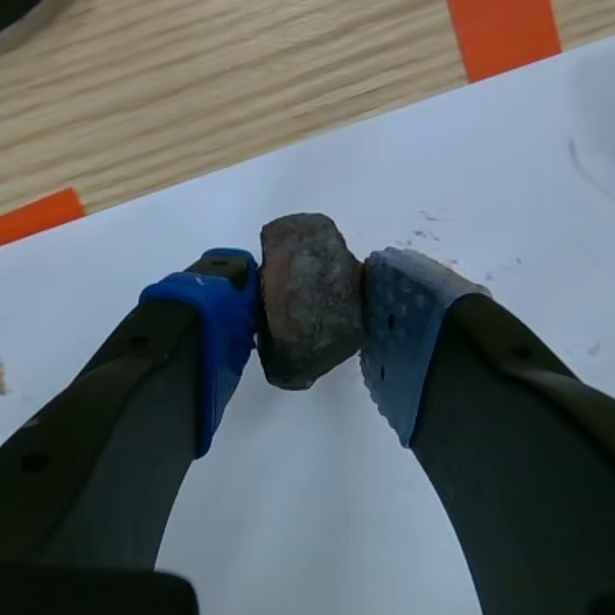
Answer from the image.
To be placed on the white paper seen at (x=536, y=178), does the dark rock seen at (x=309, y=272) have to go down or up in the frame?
up
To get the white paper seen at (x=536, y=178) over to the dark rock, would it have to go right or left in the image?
left
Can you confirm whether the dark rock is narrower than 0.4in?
no
